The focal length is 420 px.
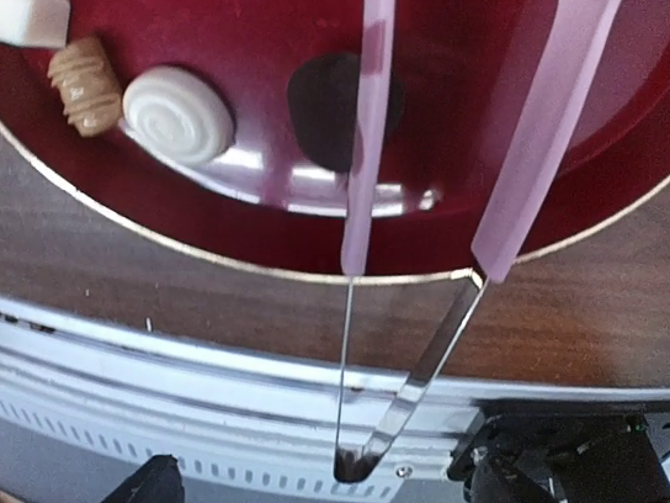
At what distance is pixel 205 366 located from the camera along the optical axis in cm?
19.0

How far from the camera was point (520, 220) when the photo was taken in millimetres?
100

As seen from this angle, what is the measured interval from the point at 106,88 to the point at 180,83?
0.083 feet

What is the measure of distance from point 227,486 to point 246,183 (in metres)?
0.214

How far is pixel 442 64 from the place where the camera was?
0.117 metres

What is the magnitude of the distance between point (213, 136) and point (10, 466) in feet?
1.305

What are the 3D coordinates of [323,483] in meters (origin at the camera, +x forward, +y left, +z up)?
(0.237, 0.006, -0.147)

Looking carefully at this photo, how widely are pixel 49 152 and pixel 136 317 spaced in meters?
0.090

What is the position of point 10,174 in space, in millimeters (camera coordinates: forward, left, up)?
(139, 139, 34)

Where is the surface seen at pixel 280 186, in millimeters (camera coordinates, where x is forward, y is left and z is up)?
(138, 18, 22)

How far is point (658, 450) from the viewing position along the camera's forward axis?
8.63 inches

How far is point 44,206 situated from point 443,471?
25.7cm

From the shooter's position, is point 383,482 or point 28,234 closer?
point 28,234

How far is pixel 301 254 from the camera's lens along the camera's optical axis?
5.18 inches

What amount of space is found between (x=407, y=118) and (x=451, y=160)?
2.1 cm

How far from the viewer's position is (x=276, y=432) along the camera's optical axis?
0.211 metres

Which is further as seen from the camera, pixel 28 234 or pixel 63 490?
pixel 63 490

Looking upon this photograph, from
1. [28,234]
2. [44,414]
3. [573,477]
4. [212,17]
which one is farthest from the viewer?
[44,414]

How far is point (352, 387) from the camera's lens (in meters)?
0.193

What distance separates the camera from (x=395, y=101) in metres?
0.107

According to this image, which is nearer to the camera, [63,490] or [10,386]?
[10,386]

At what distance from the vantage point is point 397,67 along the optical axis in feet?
0.389

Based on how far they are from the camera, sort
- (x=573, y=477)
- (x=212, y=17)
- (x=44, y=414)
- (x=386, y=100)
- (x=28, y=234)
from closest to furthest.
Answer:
(x=386, y=100), (x=212, y=17), (x=28, y=234), (x=573, y=477), (x=44, y=414)
